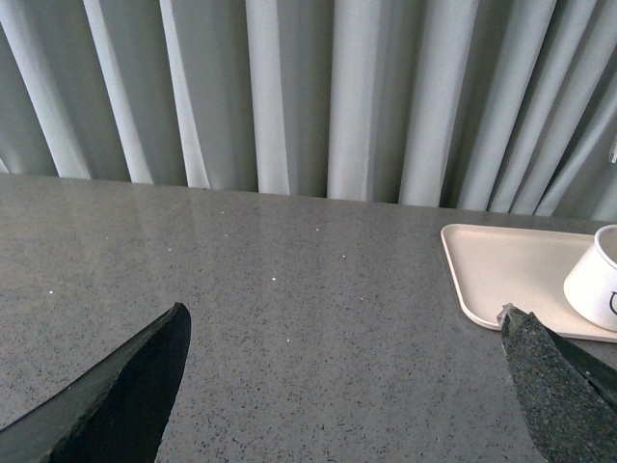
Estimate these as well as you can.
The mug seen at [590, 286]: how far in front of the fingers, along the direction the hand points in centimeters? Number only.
24.6
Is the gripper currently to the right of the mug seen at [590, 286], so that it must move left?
No.
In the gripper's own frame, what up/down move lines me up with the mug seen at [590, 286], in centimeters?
17.9 down
